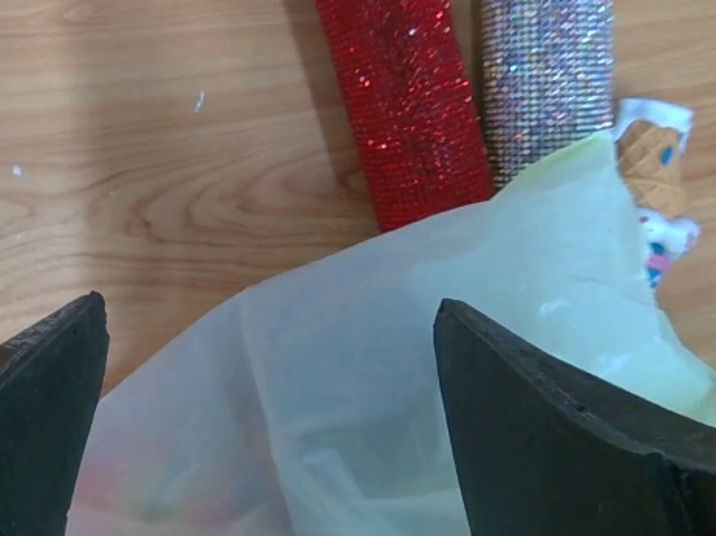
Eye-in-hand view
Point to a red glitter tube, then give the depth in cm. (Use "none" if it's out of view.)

column 382, row 28, 19.8 cm

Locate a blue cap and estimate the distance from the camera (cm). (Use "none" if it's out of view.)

none

